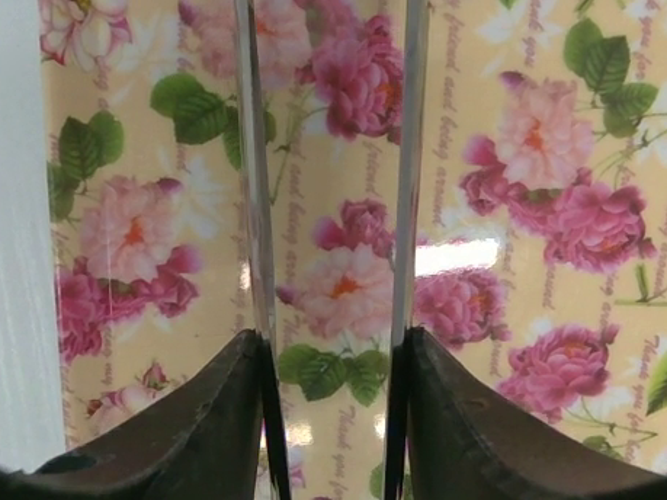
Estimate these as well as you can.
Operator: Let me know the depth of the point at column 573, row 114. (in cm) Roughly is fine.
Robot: It's 19 cm away.
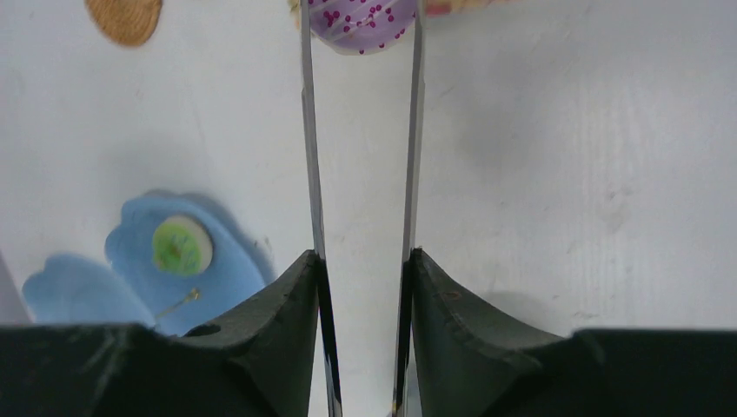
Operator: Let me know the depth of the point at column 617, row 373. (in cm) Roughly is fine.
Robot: It's 3 cm away.
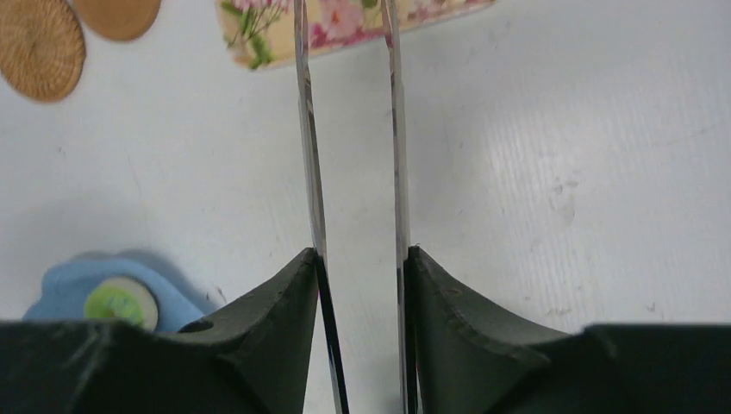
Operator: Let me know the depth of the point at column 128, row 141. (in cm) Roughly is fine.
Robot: It's 34 cm away.
